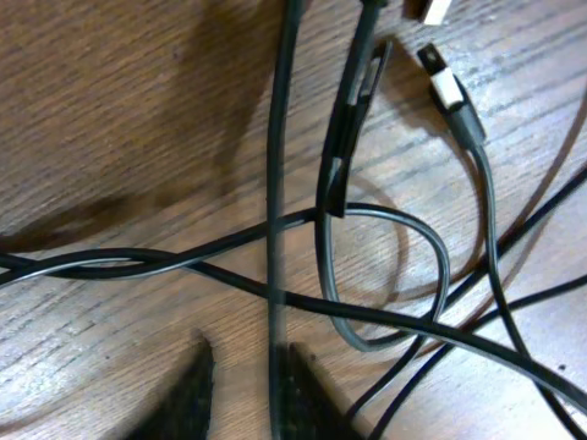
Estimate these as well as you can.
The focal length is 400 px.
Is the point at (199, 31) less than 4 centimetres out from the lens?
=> no
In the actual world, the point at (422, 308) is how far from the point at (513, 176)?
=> Roughly 61 millimetres in a straight line.
